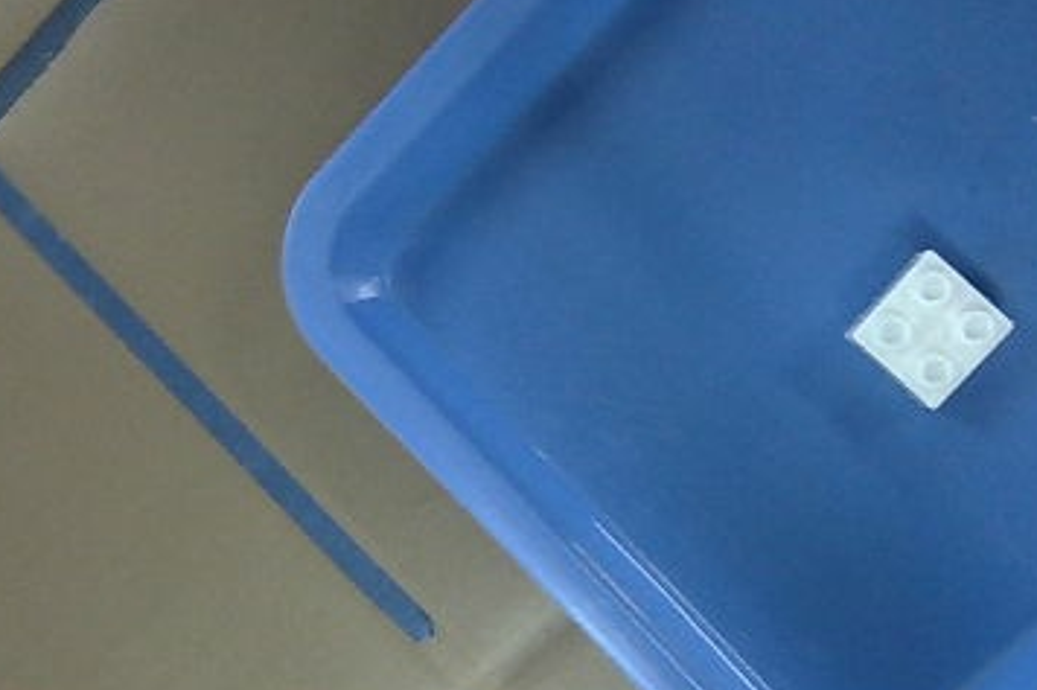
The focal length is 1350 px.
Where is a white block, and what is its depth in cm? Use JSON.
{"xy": [930, 330], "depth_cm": 37.6}
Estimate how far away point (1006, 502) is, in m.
0.400
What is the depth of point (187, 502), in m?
0.434
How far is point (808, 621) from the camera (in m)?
0.412
